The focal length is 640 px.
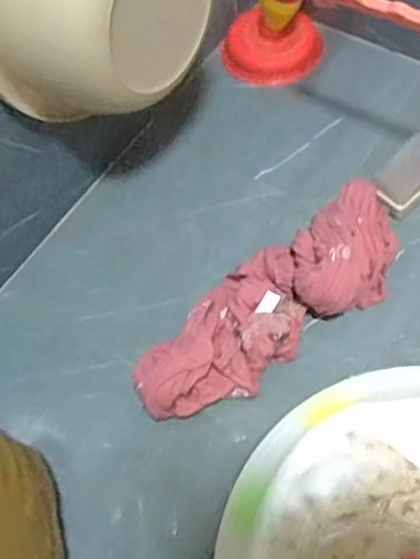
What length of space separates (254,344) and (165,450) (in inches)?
6.08

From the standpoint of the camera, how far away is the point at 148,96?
0.695 metres

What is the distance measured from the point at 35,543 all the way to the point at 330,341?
36.8 centimetres

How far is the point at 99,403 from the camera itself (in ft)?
2.431

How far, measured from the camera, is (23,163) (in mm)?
790

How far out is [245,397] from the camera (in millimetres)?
703

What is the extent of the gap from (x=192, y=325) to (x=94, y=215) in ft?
0.827

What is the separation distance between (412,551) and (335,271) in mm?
342

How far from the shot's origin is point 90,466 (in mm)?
704

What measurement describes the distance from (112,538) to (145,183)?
0.456 metres

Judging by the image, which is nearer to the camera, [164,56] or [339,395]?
[339,395]

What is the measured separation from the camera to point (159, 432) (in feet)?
2.365

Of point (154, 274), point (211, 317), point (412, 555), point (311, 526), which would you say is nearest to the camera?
point (412, 555)

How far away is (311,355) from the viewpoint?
72.8 centimetres

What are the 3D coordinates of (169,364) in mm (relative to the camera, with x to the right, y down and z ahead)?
(-42, 91, 693)

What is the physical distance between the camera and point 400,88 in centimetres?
90.0

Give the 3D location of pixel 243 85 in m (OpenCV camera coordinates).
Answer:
(0.050, -0.285, 0.956)

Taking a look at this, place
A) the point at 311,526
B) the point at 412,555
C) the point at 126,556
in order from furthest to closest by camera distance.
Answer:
the point at 126,556, the point at 311,526, the point at 412,555

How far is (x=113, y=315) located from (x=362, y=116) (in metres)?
0.438

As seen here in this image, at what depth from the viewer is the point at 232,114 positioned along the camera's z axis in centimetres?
93.2

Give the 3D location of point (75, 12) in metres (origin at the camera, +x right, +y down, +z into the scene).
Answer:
(-0.127, -0.254, 0.641)

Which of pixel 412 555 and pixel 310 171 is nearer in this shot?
pixel 412 555

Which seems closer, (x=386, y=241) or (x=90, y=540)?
(x=90, y=540)
